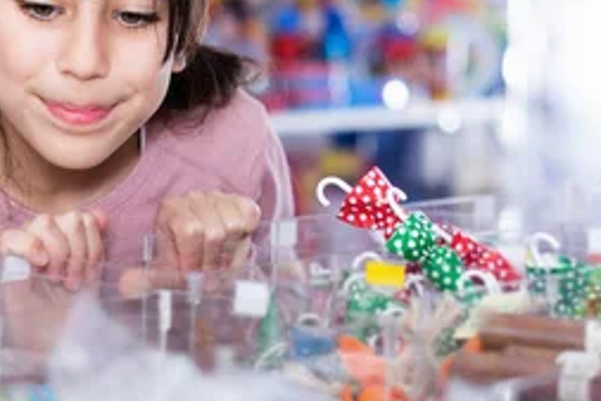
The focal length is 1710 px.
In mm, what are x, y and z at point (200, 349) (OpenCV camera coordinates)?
(-62, 93, 1055)

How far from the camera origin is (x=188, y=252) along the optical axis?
1532 millimetres

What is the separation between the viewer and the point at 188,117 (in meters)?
1.83

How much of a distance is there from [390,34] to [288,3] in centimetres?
36

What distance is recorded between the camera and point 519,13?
177 inches

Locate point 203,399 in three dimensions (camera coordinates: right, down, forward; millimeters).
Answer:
(-52, 106, 902)

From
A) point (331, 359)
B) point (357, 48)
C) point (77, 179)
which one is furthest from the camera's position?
point (357, 48)

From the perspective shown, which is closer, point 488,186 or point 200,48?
point 200,48

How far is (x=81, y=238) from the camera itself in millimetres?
1428

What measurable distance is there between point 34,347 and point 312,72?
8.98 ft

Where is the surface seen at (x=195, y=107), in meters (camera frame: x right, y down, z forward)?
(-0.11, -0.10, 1.84)

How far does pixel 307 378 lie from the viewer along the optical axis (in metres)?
1.11

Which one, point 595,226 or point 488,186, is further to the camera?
point 488,186

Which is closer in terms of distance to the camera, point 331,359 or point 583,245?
point 331,359

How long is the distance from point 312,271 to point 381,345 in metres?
0.26

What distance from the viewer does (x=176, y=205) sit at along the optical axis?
5.16 ft

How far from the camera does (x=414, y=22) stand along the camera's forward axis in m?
4.17

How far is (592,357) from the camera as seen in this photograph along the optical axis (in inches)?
40.8

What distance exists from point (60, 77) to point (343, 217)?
31 centimetres

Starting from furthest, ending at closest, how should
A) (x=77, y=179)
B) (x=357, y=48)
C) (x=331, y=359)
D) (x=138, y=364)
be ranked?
(x=357, y=48) > (x=77, y=179) > (x=331, y=359) > (x=138, y=364)

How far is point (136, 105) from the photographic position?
56.6 inches

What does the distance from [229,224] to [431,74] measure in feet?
8.64

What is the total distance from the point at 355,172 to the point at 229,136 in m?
2.15
